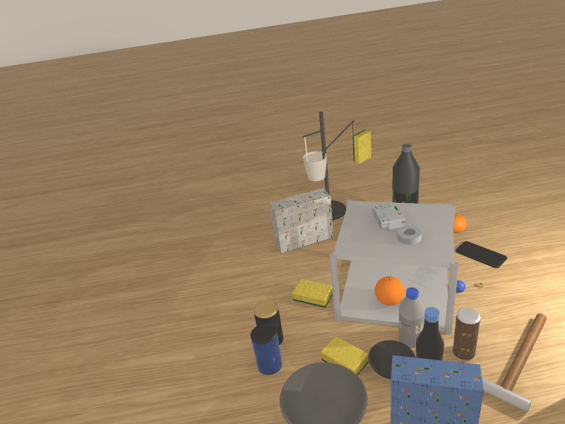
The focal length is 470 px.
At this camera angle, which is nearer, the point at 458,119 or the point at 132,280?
the point at 132,280

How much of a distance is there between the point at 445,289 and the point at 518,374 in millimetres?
320

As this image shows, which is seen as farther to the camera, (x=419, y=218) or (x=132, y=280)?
(x=132, y=280)

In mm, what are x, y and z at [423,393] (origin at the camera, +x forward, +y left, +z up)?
(880, -266, -342)

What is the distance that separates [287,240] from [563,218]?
3.108ft

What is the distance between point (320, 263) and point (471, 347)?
0.56m

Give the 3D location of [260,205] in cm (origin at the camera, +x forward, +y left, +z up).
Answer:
(190.8, 8.8, 2.5)

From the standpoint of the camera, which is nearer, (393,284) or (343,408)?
(343,408)

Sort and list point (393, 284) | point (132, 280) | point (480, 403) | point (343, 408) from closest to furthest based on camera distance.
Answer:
1. point (480, 403)
2. point (343, 408)
3. point (393, 284)
4. point (132, 280)

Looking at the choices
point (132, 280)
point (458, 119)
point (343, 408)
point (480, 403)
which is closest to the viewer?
point (480, 403)

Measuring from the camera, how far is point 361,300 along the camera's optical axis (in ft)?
4.45

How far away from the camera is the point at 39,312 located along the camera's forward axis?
1.51 m

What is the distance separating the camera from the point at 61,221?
1998 mm

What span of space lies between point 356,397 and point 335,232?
710 mm

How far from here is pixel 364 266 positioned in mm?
1487

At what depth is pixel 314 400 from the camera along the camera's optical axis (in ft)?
3.63

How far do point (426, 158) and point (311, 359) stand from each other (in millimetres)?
1209

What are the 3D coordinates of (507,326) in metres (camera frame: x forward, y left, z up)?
(1.232, -0.594, -0.301)

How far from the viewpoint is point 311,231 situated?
161.8 cm

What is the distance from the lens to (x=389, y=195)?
6.095 ft

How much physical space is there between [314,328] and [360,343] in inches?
5.36

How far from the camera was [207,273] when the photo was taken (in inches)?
61.90

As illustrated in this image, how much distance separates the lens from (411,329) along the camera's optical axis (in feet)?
3.85
